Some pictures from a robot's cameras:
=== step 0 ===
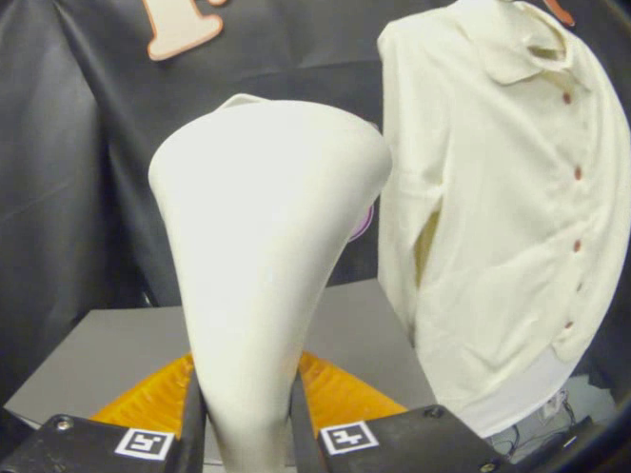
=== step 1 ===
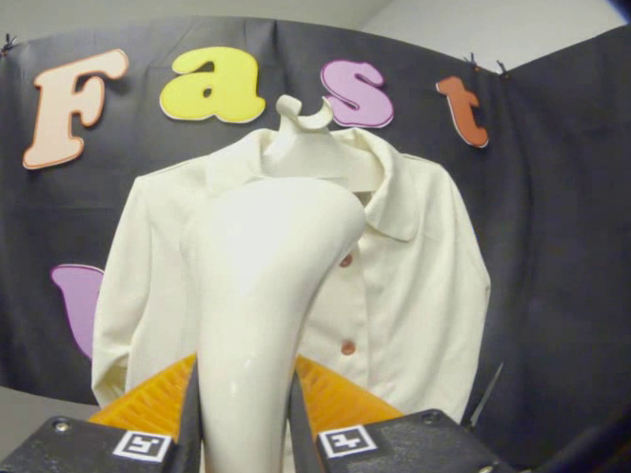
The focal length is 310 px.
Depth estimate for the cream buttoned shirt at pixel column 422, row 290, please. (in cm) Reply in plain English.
I'd estimate 30.2 centimeters.
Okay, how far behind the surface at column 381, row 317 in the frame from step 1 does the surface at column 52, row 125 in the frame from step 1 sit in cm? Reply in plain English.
Close to 18.6 centimeters.
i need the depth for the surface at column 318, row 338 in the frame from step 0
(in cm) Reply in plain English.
Depth: 34.0 centimeters.
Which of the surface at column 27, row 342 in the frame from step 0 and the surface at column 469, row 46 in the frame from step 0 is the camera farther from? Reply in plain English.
The surface at column 27, row 342 in the frame from step 0 is farther.
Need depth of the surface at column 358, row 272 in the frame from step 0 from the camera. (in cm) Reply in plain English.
Depth: 67.4 centimeters.
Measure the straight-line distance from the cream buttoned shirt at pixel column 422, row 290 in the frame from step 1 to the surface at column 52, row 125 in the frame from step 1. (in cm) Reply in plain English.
About 78.6 centimeters apart.
